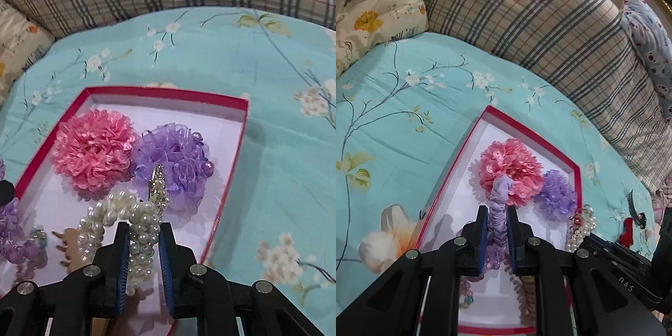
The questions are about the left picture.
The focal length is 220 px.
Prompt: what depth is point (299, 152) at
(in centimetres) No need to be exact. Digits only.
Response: 19

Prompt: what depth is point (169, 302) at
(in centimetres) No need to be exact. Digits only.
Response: 7

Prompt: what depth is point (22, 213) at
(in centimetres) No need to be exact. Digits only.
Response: 21

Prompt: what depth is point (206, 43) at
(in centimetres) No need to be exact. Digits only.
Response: 26

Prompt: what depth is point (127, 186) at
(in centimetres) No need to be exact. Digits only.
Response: 21

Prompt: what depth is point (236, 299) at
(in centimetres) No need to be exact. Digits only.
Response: 7

